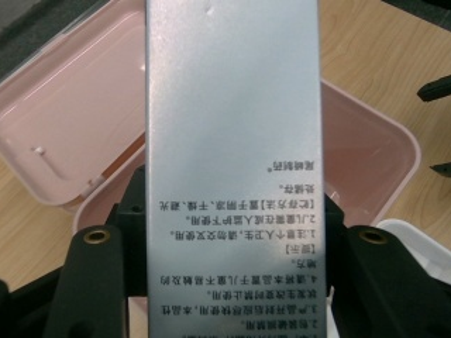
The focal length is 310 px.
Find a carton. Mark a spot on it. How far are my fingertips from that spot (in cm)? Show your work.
Where the fingertips would meet: at (211, 186), depth ≈ 11.2 cm
Carton: at (233, 141), depth ≈ 7.2 cm
Ahead = object depth - fingertip depth = 7.2 - 11.2 = -4.0 cm
Right of the fingertips ≈ 0.1 cm
Down from the fingertips ≈ -1.3 cm
Straight-line distance = √(ahead² + right² + down²) = √((-4.0)² + 0.1² + (-1.3)²) = 4.2 cm
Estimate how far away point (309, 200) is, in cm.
7.0
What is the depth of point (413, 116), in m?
0.36
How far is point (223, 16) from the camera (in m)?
0.07
